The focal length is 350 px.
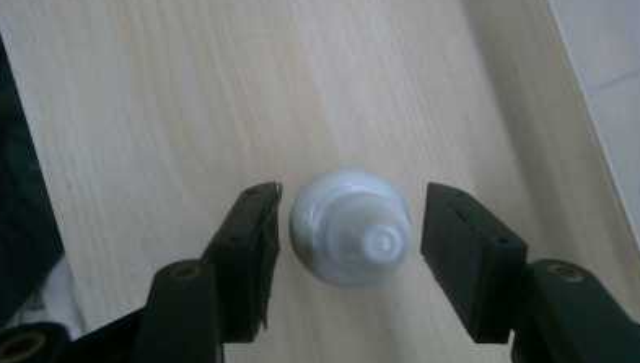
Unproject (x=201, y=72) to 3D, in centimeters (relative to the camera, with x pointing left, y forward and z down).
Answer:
(4.5, 13.3, -4.1)

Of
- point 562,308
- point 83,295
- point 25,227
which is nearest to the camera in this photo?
point 562,308

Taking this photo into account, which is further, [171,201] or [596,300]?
[171,201]

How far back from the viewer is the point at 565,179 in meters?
0.143

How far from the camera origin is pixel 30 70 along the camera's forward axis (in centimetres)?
12.9

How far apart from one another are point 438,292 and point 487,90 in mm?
82

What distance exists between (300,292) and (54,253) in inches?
6.26

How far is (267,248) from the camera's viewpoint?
0.280ft

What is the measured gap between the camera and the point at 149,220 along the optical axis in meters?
0.131

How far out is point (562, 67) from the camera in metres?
0.143

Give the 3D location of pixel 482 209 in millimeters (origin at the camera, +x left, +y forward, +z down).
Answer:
(-38, 83, 7)

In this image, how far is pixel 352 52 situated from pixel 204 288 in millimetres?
107

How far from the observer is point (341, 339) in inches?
5.33

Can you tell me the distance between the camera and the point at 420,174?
0.139m

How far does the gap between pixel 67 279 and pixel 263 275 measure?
0.181 meters

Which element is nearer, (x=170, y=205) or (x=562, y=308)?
(x=562, y=308)

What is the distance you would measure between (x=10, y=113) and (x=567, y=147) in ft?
0.873

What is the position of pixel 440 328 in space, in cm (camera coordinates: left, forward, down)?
(-4.8, 13.8, 5.8)

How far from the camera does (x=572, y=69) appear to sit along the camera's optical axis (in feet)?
0.470

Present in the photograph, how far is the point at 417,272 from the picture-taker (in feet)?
0.453

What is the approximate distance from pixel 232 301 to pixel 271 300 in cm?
6.6

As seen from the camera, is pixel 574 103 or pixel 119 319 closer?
pixel 119 319

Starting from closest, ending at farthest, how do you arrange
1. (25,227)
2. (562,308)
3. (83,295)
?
(562,308) → (83,295) → (25,227)
